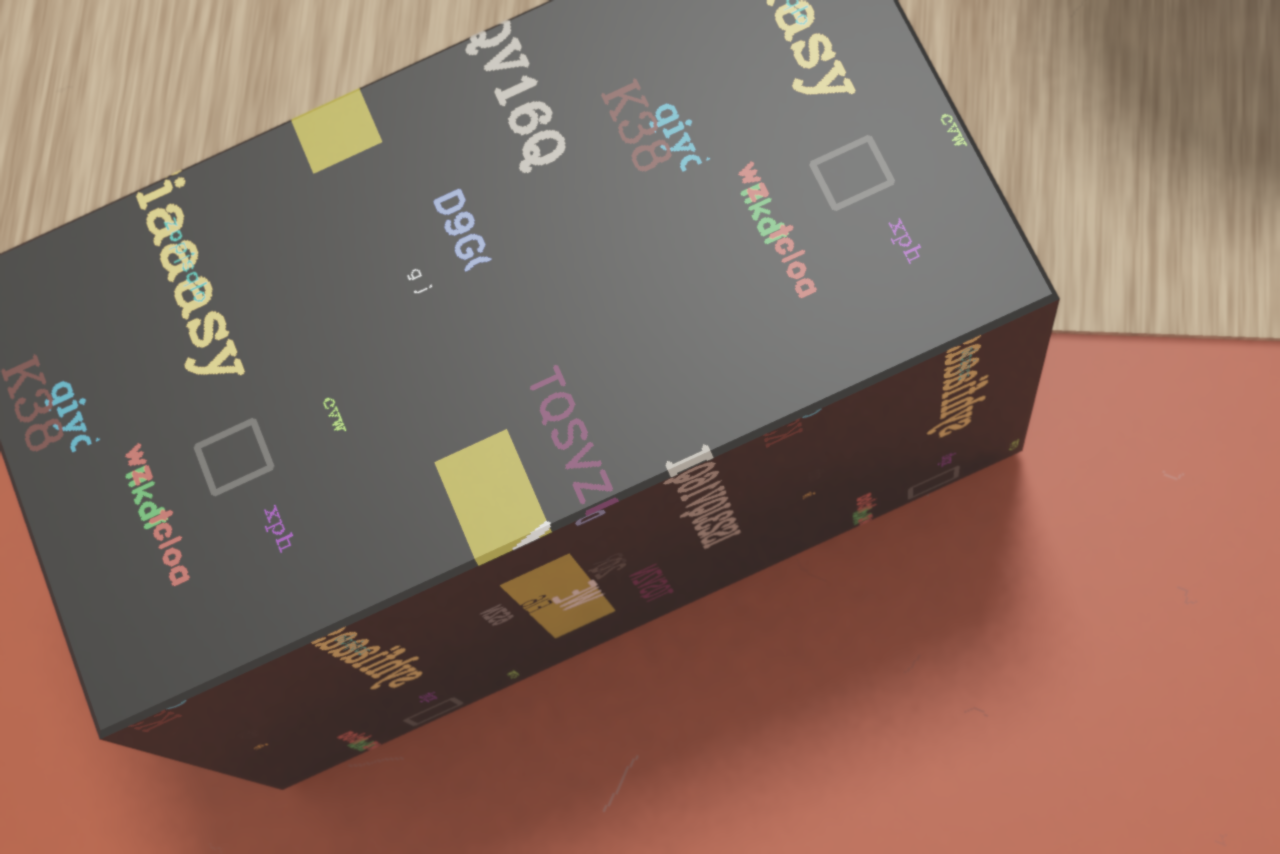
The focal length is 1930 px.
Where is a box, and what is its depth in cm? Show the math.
Location: (504, 366)
Endpoints: (40, 567), (973, 139)
Size in the image = √((973 − 40)² + (567 − 139)²) = 1026 px
Actual size ≈ 12.9 cm
Distance from the camera = focal length × actual size / size in the image = 1930 × 12.9 / 1026 = 24.3 cm
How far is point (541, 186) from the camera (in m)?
0.247
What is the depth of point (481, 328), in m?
0.243
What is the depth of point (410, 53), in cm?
33.9
